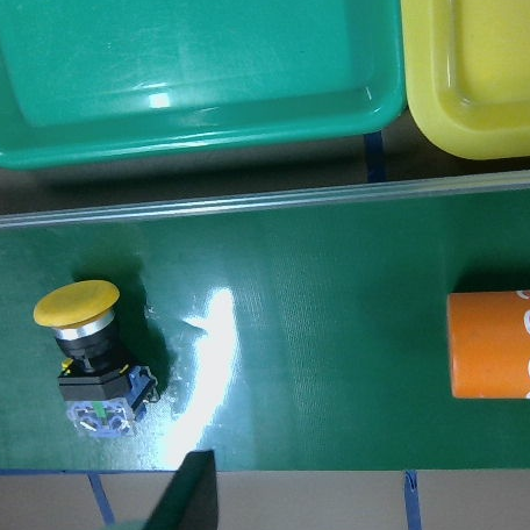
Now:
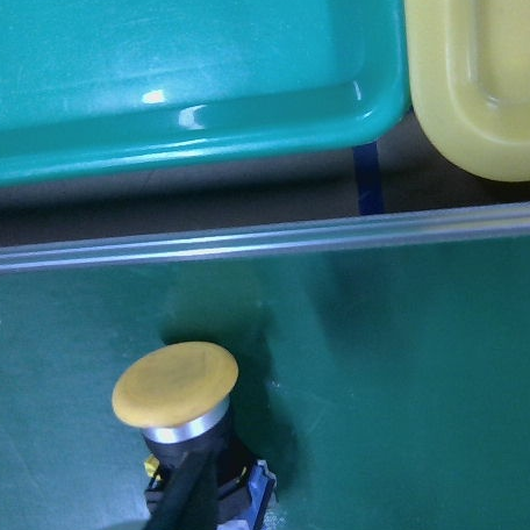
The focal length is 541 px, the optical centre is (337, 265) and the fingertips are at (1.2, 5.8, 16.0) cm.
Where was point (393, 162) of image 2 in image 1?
[394, 146]
